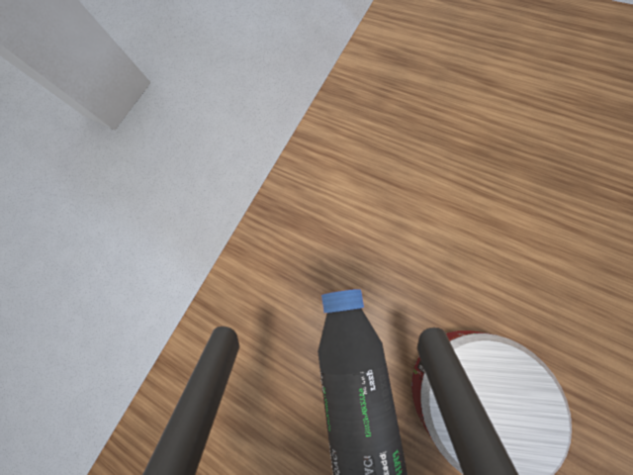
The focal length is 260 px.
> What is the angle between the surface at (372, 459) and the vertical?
Approx. 82°.
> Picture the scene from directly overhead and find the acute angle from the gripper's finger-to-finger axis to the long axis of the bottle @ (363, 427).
Approx. 82°.
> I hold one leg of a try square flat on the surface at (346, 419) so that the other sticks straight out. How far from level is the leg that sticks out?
Approx. 69°.
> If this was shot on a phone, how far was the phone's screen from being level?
Approx. 17°.
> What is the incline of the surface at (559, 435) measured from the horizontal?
Approx. 0°.
